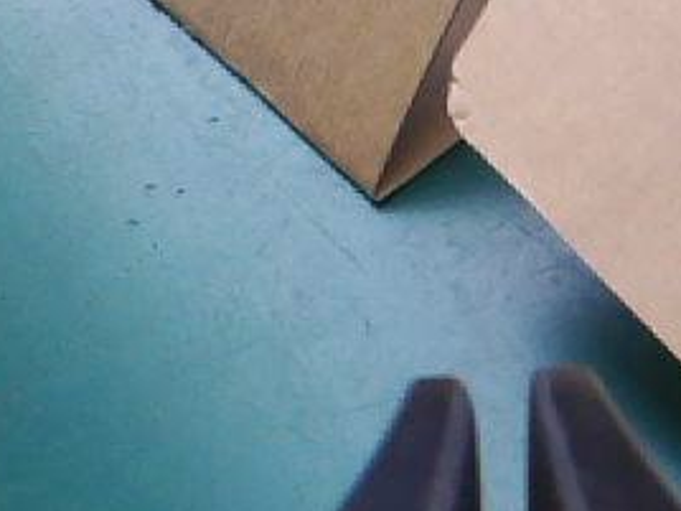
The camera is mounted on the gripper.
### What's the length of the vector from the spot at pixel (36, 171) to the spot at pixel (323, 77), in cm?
Estimated: 10.2 cm.

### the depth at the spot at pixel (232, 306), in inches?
About 14.5 in from the camera.

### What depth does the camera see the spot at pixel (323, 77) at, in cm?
Roughly 38.3 cm.

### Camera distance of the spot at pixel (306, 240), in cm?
Approximately 37.3 cm.

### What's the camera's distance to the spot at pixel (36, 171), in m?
0.420 m, roughly.

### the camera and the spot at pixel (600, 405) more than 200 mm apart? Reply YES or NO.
NO

